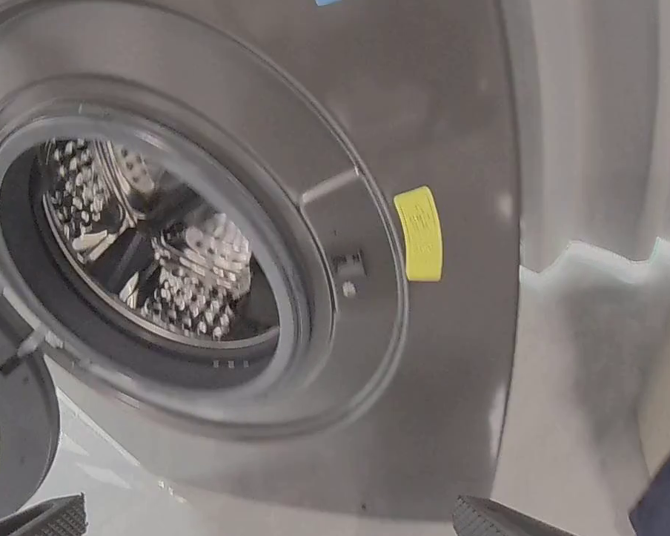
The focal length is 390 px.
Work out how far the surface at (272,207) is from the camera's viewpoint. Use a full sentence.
From the viewpoint of this photo, the surface at (272,207) is 0.227 m away.
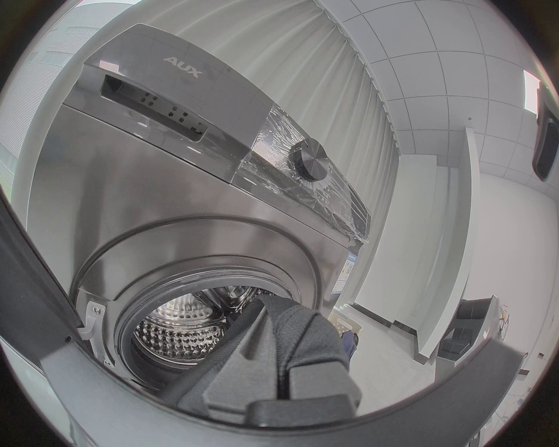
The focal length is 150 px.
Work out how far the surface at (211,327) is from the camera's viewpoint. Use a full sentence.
From the viewpoint of this photo, the surface at (211,327) is 0.475 m away.
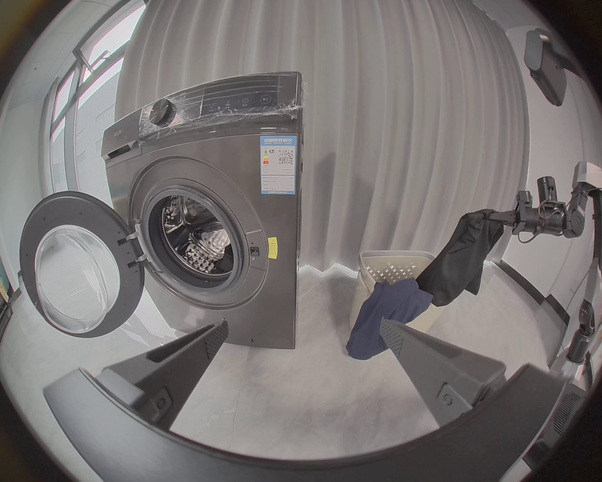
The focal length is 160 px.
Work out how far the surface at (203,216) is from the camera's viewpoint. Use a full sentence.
From the viewpoint of this photo, the surface at (203,216) is 0.656 m away.
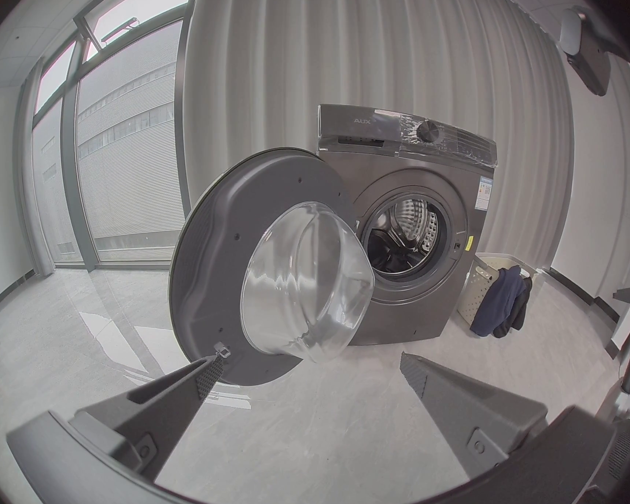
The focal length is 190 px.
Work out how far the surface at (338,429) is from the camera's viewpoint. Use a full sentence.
From the viewpoint of this photo, the surface at (338,429) is 0.440 m away.
